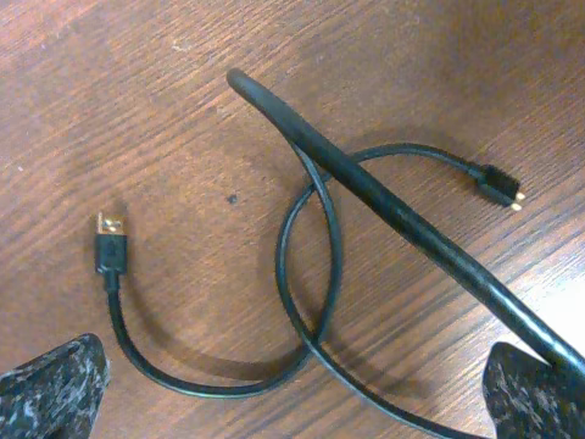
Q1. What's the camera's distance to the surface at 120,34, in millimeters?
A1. In camera coordinates, the surface at 120,34 has a depth of 237 millimeters.

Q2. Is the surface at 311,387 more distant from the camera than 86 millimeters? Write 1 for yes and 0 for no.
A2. 1

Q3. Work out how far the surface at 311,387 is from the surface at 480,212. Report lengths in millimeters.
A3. The surface at 311,387 and the surface at 480,212 are 129 millimeters apart.

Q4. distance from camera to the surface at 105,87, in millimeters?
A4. The surface at 105,87 has a depth from the camera of 232 millimeters.

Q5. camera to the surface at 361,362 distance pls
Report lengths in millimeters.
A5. Seen from the camera, the surface at 361,362 lies at a depth of 203 millimeters.

